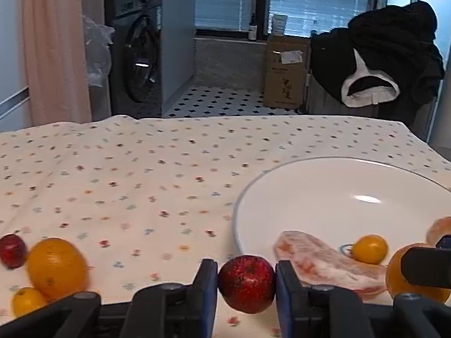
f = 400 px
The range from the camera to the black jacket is 110 cm.
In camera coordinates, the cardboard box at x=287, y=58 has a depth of 240 cm.
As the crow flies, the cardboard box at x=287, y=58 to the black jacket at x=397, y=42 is 135 cm.
